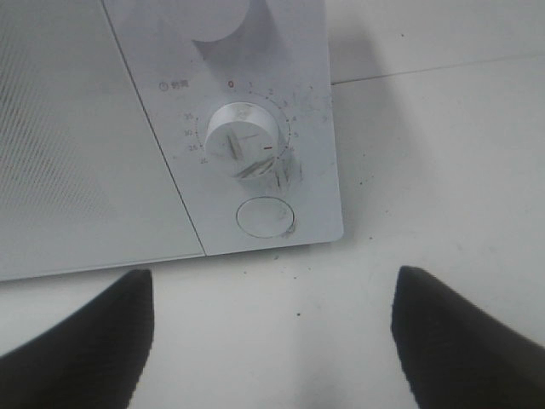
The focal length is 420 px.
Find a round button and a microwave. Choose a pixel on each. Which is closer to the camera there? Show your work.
Round button: at (266, 217), depth ≈ 26.1 cm
Microwave: at (167, 123), depth ≈ 21.9 cm
Depths: 21.9 < 26.1
Closer: microwave
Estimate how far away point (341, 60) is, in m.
0.52
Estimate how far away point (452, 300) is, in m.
0.10
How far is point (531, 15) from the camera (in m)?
0.53
